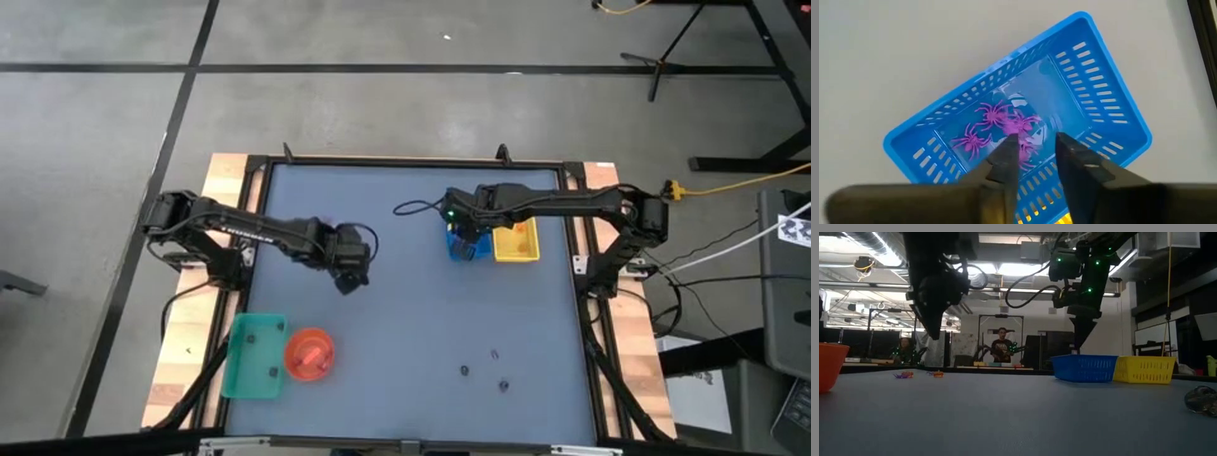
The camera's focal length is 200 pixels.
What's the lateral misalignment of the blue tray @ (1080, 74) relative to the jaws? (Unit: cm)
right 4.3
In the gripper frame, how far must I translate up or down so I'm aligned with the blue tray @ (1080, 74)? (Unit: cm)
up 2.5
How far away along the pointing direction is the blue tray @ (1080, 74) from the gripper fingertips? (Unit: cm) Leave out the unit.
7.3
